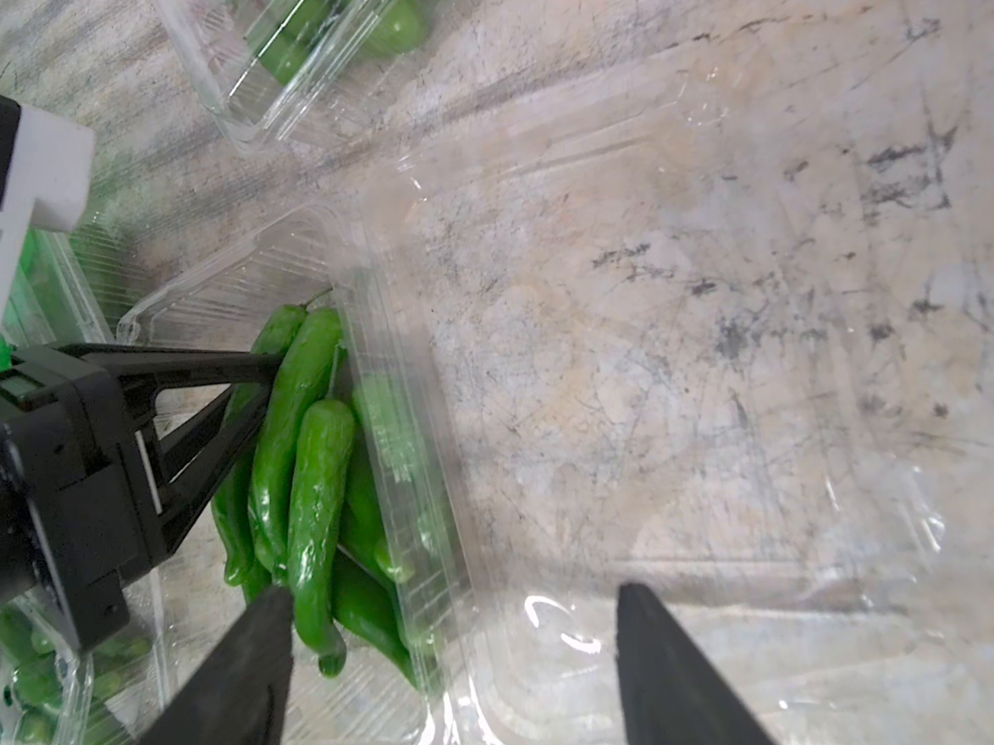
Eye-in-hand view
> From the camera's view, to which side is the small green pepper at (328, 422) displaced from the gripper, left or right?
left
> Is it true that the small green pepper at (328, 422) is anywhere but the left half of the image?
no
